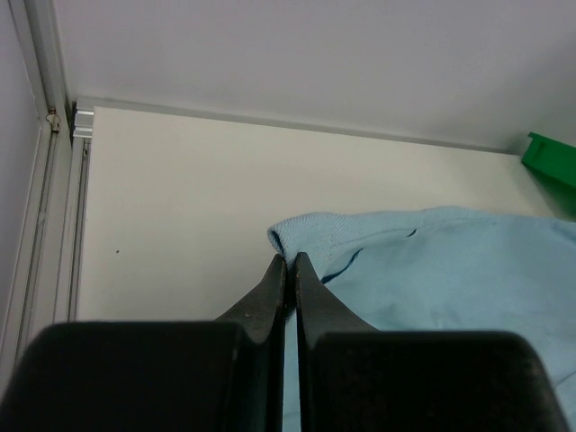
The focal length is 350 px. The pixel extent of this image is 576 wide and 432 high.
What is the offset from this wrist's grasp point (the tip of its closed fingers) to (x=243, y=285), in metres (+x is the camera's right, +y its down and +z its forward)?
(-0.048, 0.050, 0.204)

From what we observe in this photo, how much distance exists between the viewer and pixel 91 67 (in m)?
0.41

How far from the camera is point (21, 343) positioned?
0.985ft

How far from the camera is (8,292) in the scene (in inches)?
12.46

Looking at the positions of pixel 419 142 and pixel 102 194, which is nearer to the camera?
pixel 102 194

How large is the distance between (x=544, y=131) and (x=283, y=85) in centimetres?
62.1

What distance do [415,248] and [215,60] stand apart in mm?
347

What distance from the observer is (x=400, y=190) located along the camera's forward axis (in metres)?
0.54

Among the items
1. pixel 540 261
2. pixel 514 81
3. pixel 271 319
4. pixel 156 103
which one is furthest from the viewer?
pixel 514 81

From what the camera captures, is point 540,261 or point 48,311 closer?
point 48,311

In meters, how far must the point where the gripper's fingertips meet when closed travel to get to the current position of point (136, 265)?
0.23

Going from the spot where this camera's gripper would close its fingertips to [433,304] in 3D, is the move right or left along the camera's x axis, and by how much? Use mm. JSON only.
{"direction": "right", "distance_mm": 167}

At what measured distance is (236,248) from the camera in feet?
1.23

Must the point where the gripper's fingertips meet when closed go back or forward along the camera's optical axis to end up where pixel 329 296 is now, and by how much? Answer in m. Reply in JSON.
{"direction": "back", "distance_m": 0.052}

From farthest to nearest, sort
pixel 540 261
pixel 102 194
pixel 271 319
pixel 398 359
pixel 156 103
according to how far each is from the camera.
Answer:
pixel 540 261 > pixel 156 103 > pixel 102 194 > pixel 271 319 > pixel 398 359

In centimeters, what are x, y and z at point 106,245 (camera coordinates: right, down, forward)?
(-17.4, 2.6, 32.7)

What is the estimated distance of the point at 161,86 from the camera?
0.45m

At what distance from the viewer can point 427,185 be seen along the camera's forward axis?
568mm

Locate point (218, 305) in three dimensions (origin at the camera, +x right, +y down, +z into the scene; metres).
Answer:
(-0.071, 0.083, 0.332)

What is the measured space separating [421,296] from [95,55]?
1.540 ft

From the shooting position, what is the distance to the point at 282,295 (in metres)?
0.10

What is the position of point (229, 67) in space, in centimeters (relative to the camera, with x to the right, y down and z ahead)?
(-8.2, -19.5, 45.4)

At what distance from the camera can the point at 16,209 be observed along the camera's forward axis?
34.3cm

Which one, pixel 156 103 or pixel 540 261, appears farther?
pixel 540 261

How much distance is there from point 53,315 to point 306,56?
0.41 m

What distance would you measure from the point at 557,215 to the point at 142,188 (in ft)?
2.40

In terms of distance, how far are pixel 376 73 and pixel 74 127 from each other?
0.41 metres
